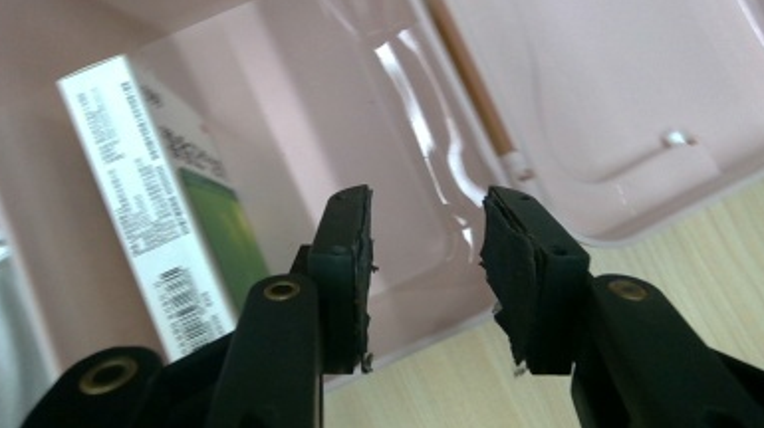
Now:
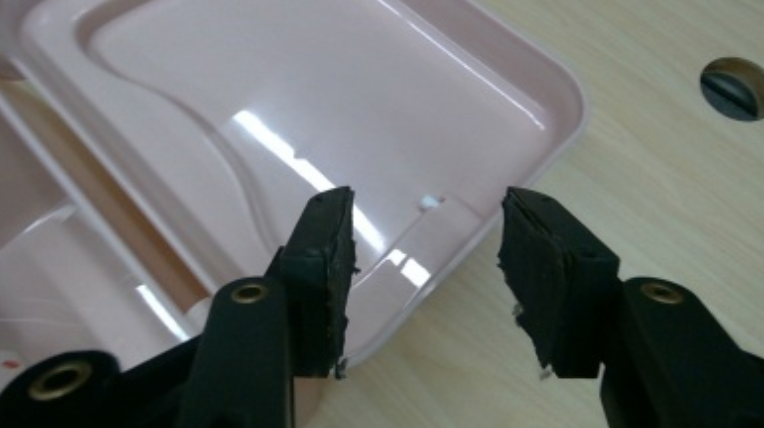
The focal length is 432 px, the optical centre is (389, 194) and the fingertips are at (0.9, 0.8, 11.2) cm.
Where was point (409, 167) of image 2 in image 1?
[661, 100]
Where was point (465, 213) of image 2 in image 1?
[708, 161]
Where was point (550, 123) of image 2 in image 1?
out of view
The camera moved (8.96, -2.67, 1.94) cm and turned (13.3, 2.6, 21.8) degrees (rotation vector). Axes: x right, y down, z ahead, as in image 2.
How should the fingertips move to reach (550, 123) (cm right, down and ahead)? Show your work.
Match in image 1: out of view, so can't triangulate
Depth by eye ≈ 18.6 cm
Right of the camera = (x − centre x) × depth / focal length = (550 − 389) × 18.6 / 432 = 6.9 cm
Down from the camera = (y − centre y) × depth / focal length = (123 − 194) × 18.6 / 432 = -3.1 cm
From the fingertips = (right, down, depth) − fingertips = (6.9, -3.1, 18.6) − (0.9, 0.8, 11.2) = (6.0, -3.9, 7.4) cm
Between the fingers? no
